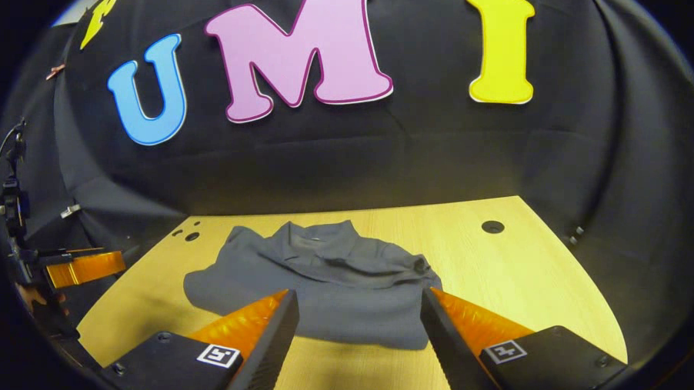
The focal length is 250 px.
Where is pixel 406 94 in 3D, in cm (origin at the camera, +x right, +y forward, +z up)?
(11.3, 42.4, 21.8)

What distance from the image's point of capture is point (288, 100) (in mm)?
443

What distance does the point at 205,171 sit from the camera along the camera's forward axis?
1.930 feet

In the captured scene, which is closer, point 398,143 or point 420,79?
point 420,79

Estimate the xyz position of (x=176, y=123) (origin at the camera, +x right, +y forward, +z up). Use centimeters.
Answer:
(-42.4, 47.8, 19.6)

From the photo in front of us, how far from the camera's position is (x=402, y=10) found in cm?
31.0

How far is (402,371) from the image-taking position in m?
0.248

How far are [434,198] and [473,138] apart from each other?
0.209 m

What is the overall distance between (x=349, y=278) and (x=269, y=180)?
33.6 centimetres

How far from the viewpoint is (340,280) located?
0.439m

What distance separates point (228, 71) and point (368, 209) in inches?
20.13

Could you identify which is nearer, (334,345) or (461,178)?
(334,345)

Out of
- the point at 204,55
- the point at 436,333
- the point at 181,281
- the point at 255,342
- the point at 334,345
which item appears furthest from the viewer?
the point at 181,281

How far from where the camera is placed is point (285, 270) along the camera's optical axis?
0.485 metres

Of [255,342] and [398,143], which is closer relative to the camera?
[255,342]

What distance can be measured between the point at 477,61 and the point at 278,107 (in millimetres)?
410

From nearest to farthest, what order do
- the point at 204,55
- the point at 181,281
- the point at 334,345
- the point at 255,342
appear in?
the point at 255,342 < the point at 334,345 < the point at 204,55 < the point at 181,281

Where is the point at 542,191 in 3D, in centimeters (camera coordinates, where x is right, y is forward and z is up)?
(54.9, 53.6, 0.8)

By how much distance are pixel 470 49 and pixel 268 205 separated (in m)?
0.651

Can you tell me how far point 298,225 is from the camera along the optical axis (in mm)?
638

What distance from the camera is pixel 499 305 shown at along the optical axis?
0.307 metres

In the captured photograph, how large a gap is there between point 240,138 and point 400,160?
1.210 feet

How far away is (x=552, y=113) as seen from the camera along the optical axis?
0.399 meters
